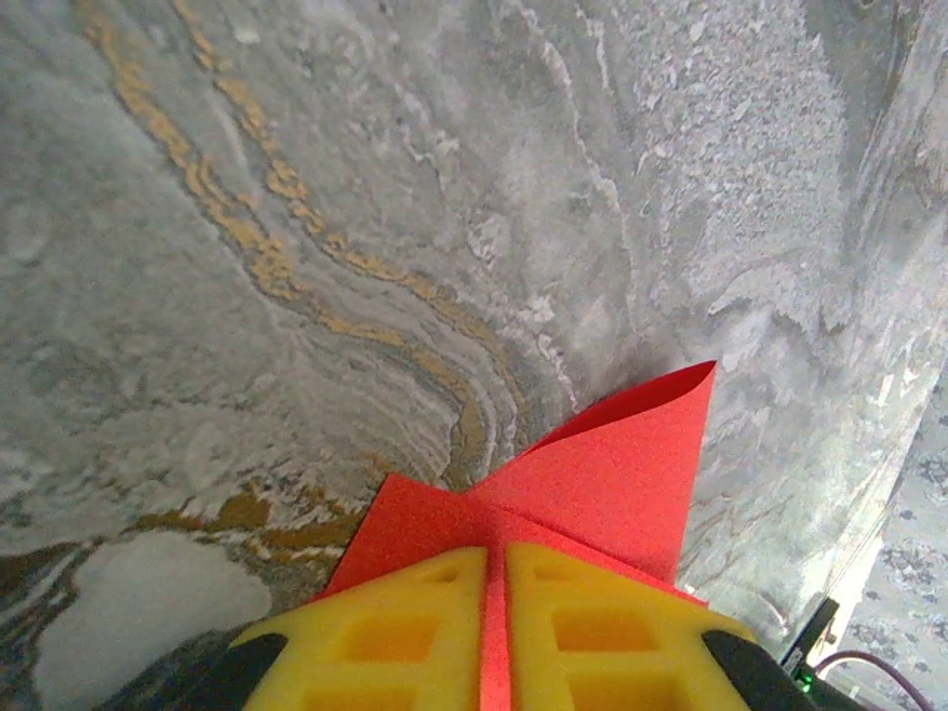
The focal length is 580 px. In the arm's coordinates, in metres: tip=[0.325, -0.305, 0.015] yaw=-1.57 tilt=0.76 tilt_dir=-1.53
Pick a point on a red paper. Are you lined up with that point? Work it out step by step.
Red paper: pixel (594, 474)
Where the gripper would land if lowered vertically: (480, 568)
Offset right in the image ≈ 0.026 m
Offset up in the image ≈ 0.007 m
Image right, in the arm's axes = (cos(yaw), sin(yaw)) = (cos(-1.57), sin(-1.57)) = (0.001, -1.000)
Image up, in the arm's axes = (-sin(yaw), cos(yaw)) = (1.000, 0.001)
Move = offset right × image right + offset up × image up = 0.026 × (0.001, -1.000) + 0.007 × (1.000, 0.001) = (0.007, -0.026) m
Target = tip + move = (0.325, -0.305) + (0.007, -0.026) = (0.332, -0.331) m
Distance to move = √(0.007² + (-0.026)²) = 0.027 m
Lined up (within 0.02 m)? 0.027 ≥ 0.02, so no
